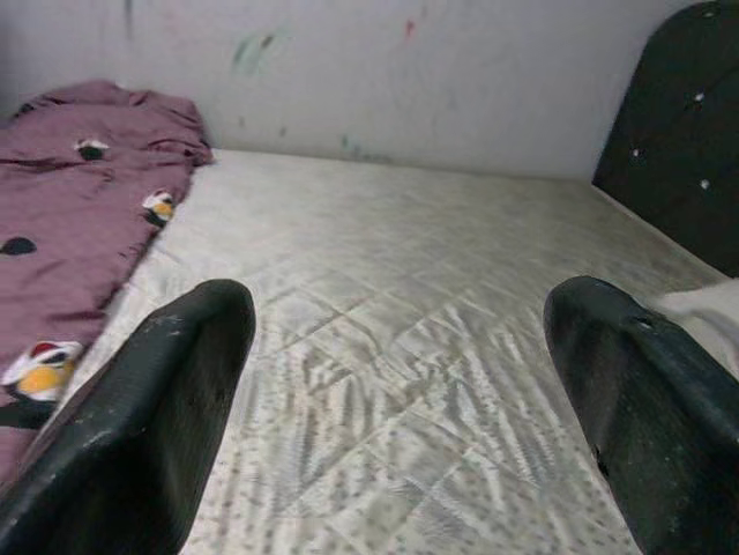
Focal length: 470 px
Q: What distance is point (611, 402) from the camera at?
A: Roughly 77 millimeters.
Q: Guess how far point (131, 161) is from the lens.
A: Roughly 1042 millimeters from the viewpoint.
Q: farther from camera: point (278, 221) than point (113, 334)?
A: Yep.
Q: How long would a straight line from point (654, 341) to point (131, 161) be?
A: Straight line: 1168 millimeters.
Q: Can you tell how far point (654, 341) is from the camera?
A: Close to 70 millimeters.
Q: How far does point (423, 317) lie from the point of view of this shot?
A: Its depth is about 769 millimeters.
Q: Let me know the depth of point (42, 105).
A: It's 1134 millimeters away.
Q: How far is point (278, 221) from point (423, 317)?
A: Around 402 millimeters, point to point.
